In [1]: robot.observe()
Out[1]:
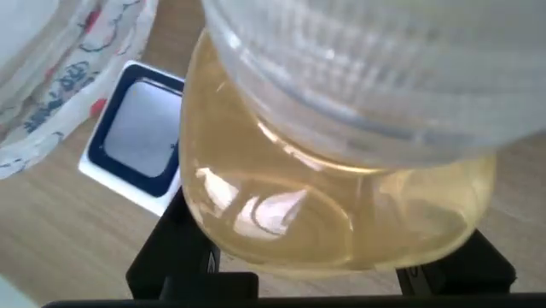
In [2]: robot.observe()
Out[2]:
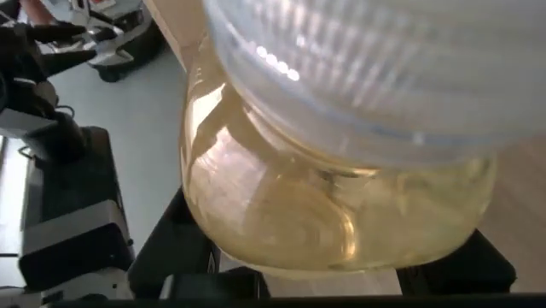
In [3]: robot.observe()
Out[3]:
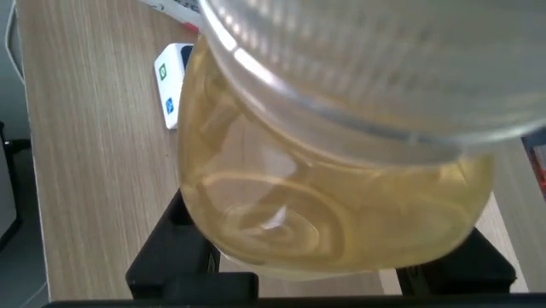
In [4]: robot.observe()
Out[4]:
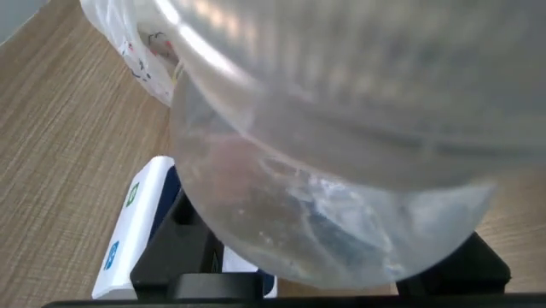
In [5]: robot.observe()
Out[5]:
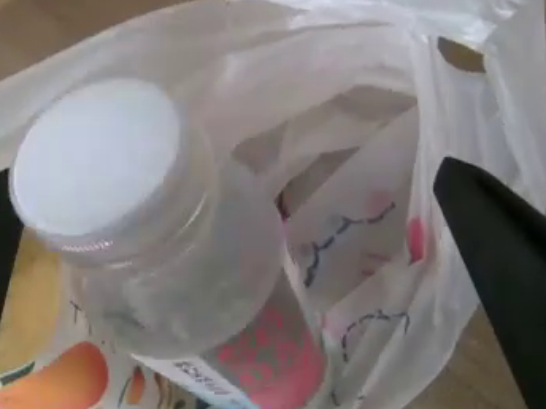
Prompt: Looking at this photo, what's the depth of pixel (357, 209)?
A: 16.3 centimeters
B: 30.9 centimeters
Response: B

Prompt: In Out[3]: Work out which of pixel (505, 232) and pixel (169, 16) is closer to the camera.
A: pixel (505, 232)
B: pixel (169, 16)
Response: A

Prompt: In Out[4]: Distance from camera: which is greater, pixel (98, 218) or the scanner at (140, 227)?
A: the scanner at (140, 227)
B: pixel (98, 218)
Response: B

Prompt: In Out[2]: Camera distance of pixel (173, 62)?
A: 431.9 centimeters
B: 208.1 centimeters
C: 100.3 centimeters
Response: B

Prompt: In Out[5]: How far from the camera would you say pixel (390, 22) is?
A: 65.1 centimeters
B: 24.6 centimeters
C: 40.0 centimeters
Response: B

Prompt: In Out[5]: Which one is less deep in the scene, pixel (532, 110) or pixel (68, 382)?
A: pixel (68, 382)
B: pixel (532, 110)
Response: A

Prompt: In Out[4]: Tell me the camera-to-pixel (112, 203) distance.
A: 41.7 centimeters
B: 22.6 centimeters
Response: B

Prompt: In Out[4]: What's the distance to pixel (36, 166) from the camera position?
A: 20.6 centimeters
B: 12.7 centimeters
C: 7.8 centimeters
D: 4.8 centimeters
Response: A

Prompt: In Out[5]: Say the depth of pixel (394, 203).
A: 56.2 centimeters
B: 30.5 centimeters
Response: B

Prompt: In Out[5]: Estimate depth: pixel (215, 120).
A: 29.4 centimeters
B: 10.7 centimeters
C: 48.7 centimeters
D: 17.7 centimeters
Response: A

